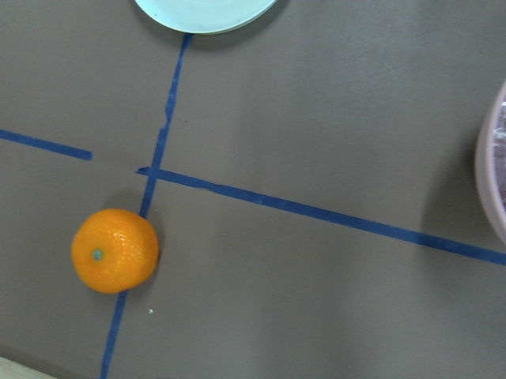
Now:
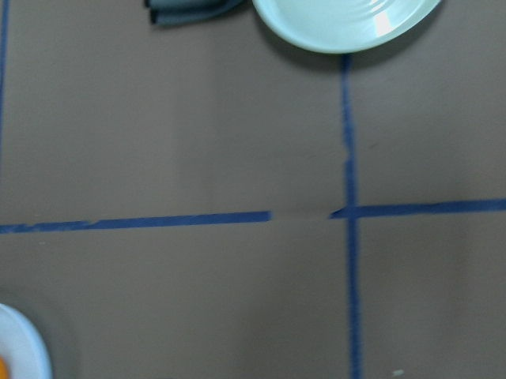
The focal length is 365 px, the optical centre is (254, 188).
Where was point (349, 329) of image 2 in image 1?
hidden
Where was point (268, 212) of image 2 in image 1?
[91, 153]
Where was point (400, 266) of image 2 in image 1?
[175, 226]
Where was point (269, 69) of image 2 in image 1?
[126, 28]
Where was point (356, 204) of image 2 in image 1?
[159, 166]
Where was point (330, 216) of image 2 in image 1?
[137, 171]
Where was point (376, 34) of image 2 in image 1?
[217, 23]
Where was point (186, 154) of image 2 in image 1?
[40, 83]
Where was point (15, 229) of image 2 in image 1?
out of view
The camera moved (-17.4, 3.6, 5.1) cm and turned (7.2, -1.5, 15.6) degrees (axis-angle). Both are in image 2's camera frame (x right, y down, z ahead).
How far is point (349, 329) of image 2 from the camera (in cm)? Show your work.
Match in image 1: hidden, so can't triangulate
Estimated depth ≈ 31.3 cm
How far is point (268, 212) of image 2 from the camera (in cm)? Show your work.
Match in image 1: (91, 153)
Lens distortion: small
With the camera's turn undone = (91, 153) rotated by (-7.2, 1.5, -15.6) degrees = (105, 242)
Parallax in x = 105 - 268 = -163 px
Pixels from centre = 105 - 254 = -149 px
Depth = (focal length × move right - pixels from centre × move ahead) / parallax = (365 × (-17.4) - (-149) × 5.1) / (-163) = (-6351 - (-759.9)) / (-163) = -5591.1 / (-163) = 34.3 cm
